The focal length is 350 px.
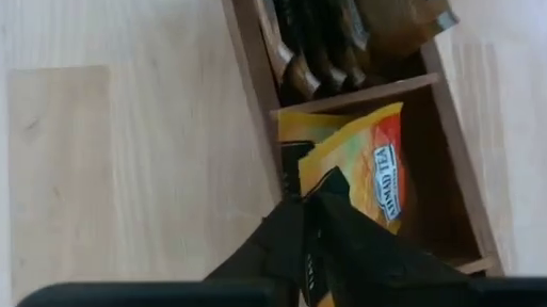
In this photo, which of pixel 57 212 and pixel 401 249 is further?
pixel 57 212

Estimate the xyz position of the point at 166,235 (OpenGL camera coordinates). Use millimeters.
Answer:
(-52, -40, -171)

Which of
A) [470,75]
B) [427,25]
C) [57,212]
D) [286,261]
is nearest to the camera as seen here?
[286,261]

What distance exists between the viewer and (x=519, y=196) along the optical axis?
0.627ft

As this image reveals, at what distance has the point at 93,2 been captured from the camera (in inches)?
6.89

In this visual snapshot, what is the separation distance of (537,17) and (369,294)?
22.3 centimetres

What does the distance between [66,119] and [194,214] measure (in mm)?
79

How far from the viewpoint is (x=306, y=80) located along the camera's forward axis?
11.2cm

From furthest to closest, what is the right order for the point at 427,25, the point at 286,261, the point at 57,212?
the point at 57,212 > the point at 427,25 > the point at 286,261

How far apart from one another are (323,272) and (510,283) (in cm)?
6.5

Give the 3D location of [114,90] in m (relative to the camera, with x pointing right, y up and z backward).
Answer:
(-0.080, 0.032, -0.173)

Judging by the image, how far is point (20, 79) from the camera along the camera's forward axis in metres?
0.169

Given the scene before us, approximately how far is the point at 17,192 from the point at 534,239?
271 mm

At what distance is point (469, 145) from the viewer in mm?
190

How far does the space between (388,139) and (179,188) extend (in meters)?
0.107

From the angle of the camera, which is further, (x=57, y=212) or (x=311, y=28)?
(x=57, y=212)

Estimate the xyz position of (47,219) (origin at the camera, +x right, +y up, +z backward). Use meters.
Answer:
(-0.109, -0.031, -0.166)

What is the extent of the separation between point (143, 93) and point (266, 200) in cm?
8.3

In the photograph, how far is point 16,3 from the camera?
171 mm

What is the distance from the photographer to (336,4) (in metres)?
0.117

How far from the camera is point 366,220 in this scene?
83 millimetres

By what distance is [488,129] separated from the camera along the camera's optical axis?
192 mm

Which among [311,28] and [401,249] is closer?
[401,249]
